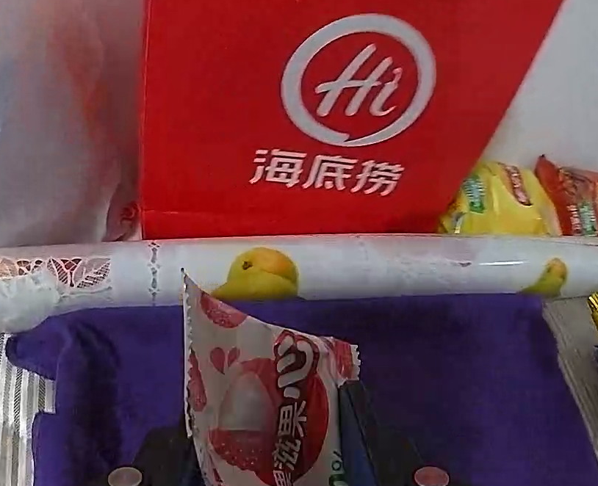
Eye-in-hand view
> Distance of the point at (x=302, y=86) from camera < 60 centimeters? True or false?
true
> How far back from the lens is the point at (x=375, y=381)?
The estimated depth of the point at (x=375, y=381) from the camera is 28.1 centimeters.
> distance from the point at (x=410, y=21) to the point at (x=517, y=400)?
From the point at (x=410, y=21) to the point at (x=517, y=400) it is 26.6 centimeters.
